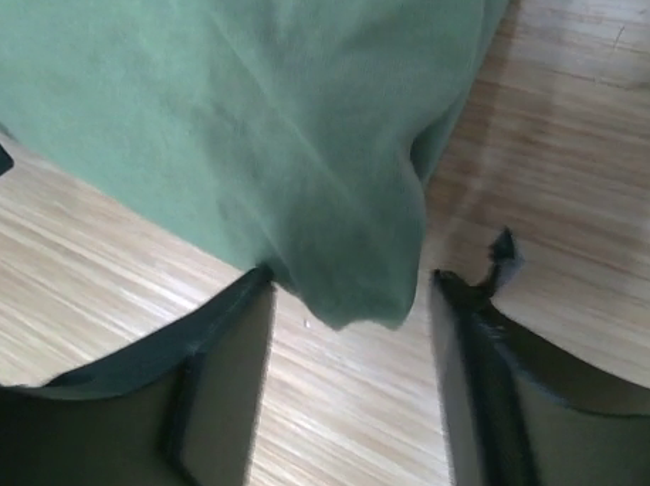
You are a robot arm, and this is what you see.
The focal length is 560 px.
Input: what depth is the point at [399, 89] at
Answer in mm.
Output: Its depth is about 107 mm.
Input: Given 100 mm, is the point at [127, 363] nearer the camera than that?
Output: Yes.
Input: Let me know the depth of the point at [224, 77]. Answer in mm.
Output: 122 mm, roughly.
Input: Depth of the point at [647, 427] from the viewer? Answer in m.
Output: 0.043 m, roughly.
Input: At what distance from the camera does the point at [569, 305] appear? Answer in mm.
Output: It's about 135 mm away.
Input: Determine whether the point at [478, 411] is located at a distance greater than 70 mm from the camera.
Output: Yes.
